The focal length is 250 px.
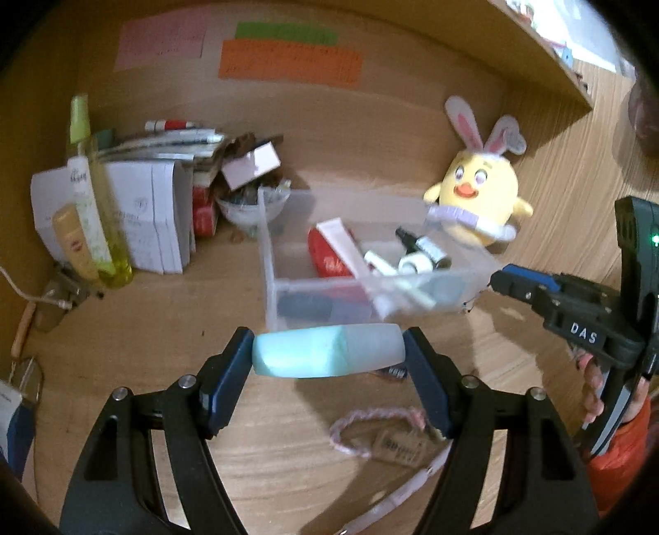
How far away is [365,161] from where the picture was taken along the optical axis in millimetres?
405

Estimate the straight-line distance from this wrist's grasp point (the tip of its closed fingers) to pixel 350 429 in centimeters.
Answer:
9.9

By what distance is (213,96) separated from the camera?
27.2cm

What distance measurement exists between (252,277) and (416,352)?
0.727ft

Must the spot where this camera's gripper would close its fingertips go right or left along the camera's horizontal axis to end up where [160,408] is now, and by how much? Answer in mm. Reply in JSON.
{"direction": "left", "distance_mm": 56}

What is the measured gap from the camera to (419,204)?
354 millimetres

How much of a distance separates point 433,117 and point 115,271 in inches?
20.96

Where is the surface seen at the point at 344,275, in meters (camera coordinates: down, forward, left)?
(0.009, 0.287, -0.017)

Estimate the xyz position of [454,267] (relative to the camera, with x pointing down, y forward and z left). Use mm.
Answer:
(1, 322, -174)

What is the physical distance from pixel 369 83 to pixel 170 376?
451 millimetres

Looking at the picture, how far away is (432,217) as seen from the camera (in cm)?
36.1

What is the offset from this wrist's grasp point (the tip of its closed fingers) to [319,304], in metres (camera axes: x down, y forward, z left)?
(-0.005, 0.066, 0.007)

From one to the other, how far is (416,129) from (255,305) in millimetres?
388

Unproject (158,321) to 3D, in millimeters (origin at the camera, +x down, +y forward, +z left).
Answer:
(54, 207, 170)

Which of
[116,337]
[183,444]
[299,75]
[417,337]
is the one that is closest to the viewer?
[183,444]

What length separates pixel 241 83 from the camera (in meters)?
0.273

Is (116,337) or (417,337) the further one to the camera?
(116,337)

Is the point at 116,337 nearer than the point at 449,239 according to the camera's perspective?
Yes

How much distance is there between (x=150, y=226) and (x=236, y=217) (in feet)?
0.389

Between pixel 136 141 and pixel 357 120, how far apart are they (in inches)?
12.71

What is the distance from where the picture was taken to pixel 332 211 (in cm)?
32.2

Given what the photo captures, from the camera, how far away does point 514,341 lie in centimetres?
25.6

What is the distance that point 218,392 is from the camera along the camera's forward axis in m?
0.068

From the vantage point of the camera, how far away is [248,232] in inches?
13.20

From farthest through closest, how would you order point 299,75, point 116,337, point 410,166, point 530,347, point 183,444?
point 410,166
point 299,75
point 530,347
point 116,337
point 183,444

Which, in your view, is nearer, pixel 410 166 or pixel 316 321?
pixel 316 321

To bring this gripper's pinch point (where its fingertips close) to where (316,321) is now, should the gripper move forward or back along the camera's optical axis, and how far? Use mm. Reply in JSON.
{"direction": "forward", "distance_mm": 84}
